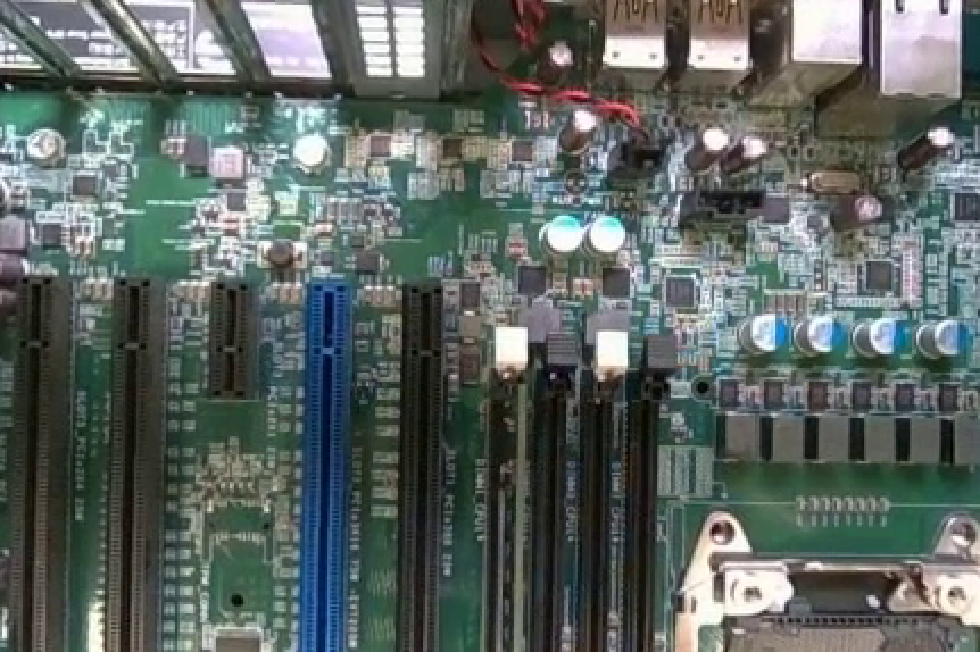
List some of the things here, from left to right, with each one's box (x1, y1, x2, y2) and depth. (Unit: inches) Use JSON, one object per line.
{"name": "cylindrical capacitor", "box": [684, 127, 730, 173], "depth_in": 7.6}
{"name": "cylindrical capacitor", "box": [719, 134, 769, 175], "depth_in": 7.5}
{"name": "cylindrical capacitor", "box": [737, 314, 784, 354], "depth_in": 7.7}
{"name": "cylindrical capacitor", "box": [853, 318, 898, 359], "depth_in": 7.7}
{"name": "cylindrical capacitor", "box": [896, 125, 955, 173], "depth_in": 7.6}
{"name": "cylindrical capacitor", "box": [914, 318, 964, 359], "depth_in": 7.7}

